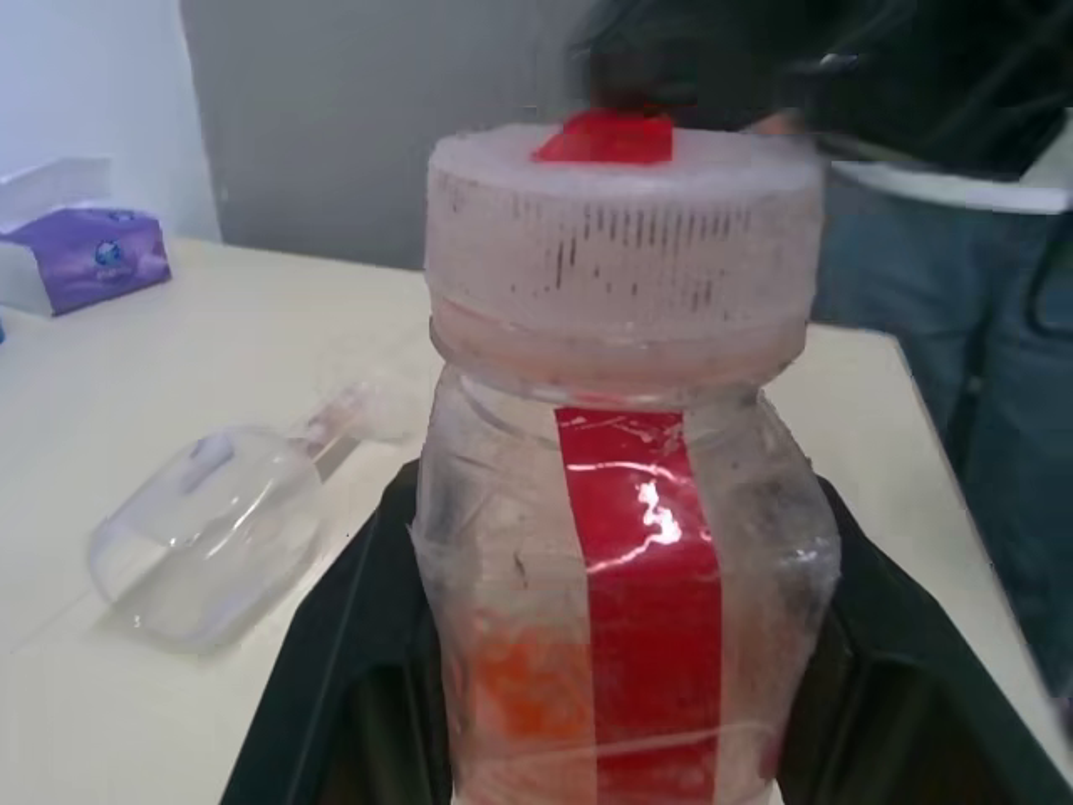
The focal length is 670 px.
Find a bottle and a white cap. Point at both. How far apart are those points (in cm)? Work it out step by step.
Bottle: pixel (627, 537), depth ≈ 5.8 cm
White cap: pixel (594, 277), depth ≈ 5.6 cm
Offset in the image plane ≈ 2.2 cm
Depth offset = 5.8 - 5.6 = 0.2 cm
Total distance = √(offset in the image plane² + depth offset²) = √(2.2² + 0.2²) = 2.2 cm
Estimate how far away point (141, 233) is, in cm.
61.8
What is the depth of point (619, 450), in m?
0.061
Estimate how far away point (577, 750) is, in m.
0.064
